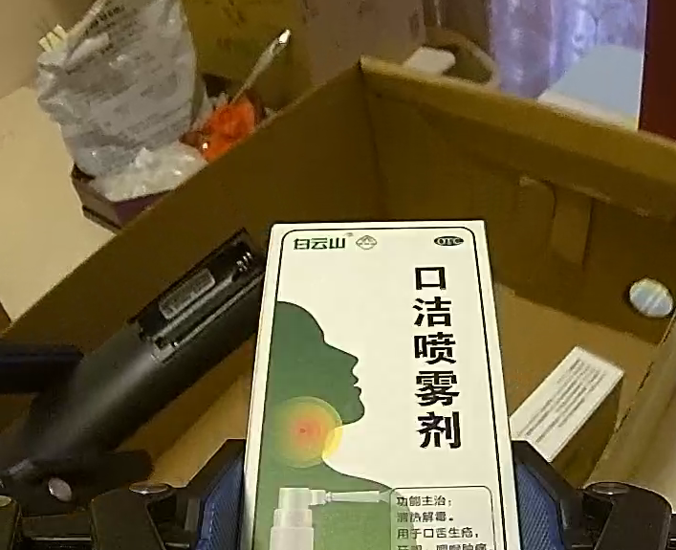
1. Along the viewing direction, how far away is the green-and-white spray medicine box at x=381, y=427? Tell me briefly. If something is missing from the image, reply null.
Depth: 13.0 cm.
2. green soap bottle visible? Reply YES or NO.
NO.
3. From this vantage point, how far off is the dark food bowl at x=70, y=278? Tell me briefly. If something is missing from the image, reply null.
null
